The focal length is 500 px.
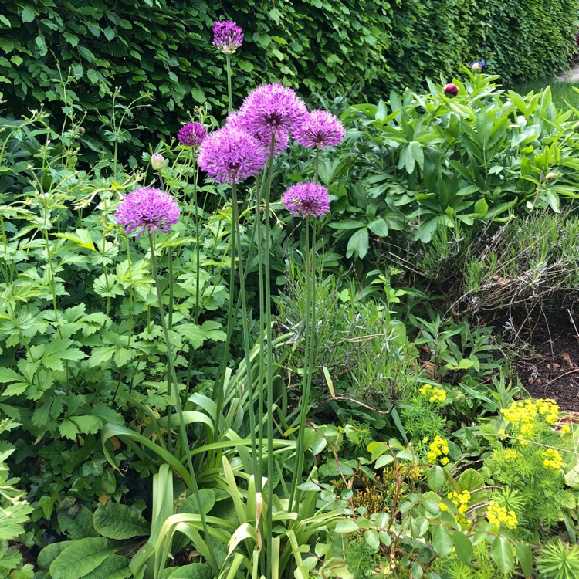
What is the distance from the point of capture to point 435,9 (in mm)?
5969

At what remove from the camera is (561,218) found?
2498mm

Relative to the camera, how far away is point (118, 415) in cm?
152

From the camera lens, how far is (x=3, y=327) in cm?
142

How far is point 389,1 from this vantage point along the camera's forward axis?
5164 mm

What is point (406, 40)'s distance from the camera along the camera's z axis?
214 inches

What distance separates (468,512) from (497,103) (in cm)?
265

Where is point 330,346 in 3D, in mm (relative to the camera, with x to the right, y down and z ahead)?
(165, 227, 1998)

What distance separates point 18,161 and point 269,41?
1966mm

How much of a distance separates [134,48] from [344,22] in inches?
77.5

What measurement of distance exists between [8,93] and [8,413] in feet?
7.01

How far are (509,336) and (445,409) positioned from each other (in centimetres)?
73

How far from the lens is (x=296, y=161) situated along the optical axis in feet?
9.93

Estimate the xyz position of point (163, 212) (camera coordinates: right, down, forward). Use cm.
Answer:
(-28, -17, 110)

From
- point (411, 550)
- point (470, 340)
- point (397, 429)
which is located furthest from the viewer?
point (470, 340)

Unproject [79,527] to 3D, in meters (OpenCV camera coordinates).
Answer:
(-0.65, 0.73, 1.53)

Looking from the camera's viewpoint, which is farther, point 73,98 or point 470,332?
point 73,98

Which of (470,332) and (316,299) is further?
(470,332)

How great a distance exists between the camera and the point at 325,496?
132 centimetres

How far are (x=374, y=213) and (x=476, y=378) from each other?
97 cm

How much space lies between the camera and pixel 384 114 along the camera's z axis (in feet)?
9.78

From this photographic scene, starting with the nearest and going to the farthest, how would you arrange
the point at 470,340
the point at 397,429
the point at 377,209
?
the point at 397,429
the point at 470,340
the point at 377,209

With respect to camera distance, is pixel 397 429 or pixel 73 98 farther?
pixel 73 98
